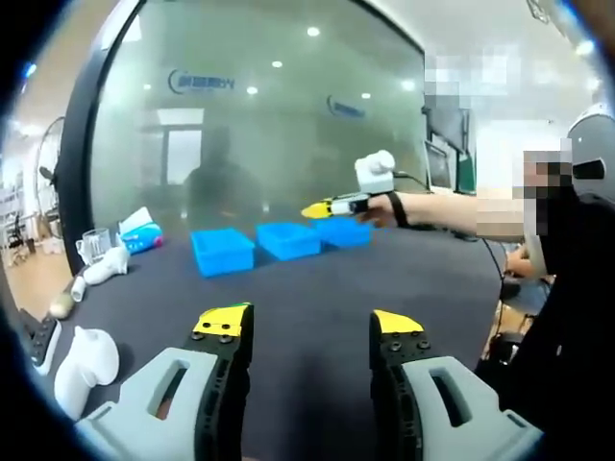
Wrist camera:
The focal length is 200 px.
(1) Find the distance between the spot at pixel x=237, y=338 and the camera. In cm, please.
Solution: About 7.2 cm.
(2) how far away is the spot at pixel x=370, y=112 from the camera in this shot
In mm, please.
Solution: I'd say 916 mm.
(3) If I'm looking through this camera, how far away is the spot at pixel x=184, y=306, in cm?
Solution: I'd estimate 25.3 cm.
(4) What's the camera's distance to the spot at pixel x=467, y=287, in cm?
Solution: Estimated at 30.3 cm.
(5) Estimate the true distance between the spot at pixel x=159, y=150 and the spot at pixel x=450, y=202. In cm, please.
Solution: About 77.4 cm.
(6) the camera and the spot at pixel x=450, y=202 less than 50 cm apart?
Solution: yes
